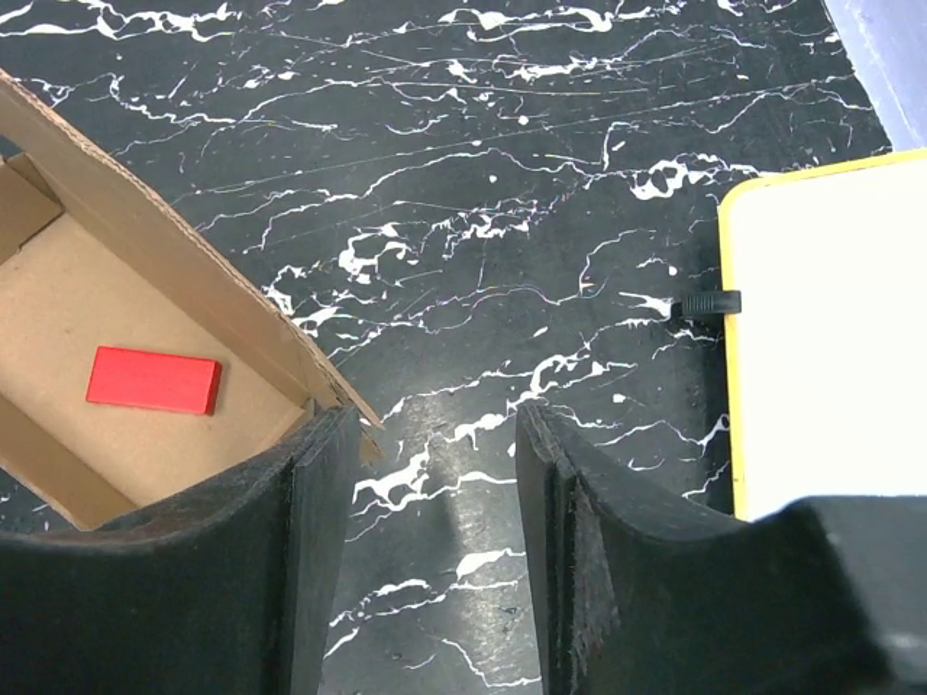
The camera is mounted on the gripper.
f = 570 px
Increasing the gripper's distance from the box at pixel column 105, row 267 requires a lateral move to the right.
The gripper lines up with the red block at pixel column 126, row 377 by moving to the left.
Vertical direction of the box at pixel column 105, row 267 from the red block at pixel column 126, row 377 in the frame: up
